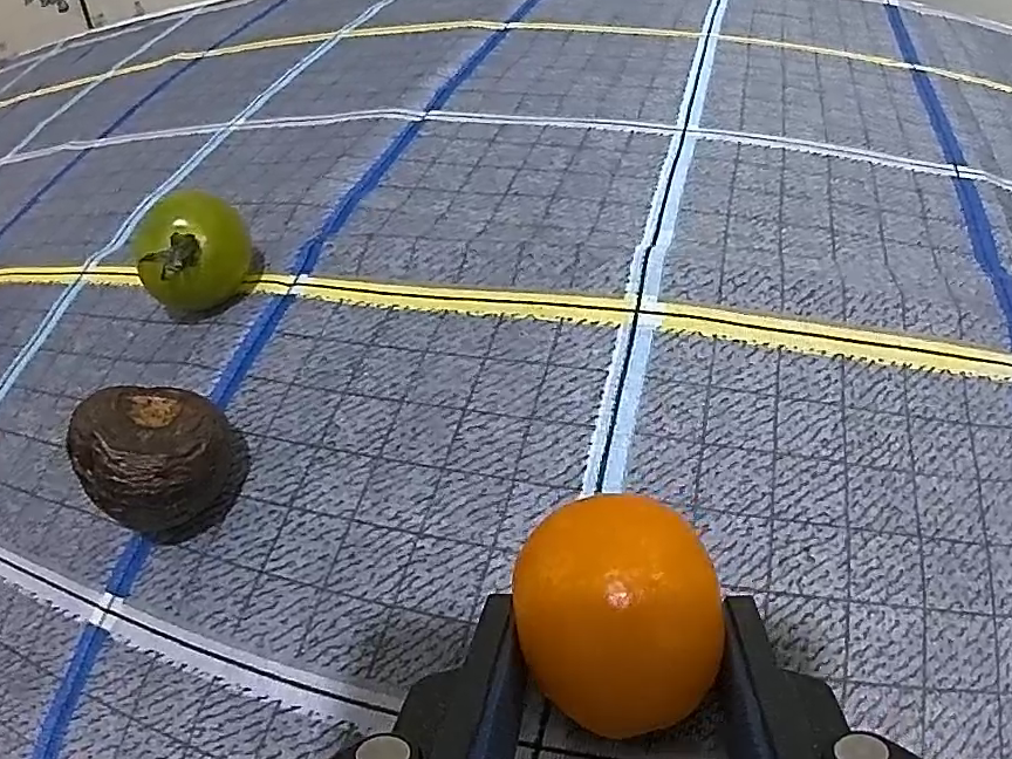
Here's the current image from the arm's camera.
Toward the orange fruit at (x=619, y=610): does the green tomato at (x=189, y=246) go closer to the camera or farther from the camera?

closer

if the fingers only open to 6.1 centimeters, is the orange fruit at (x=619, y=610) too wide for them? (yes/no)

no

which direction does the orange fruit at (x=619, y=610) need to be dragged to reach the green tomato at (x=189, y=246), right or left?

left

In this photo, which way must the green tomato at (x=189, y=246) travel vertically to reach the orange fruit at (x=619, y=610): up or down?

down

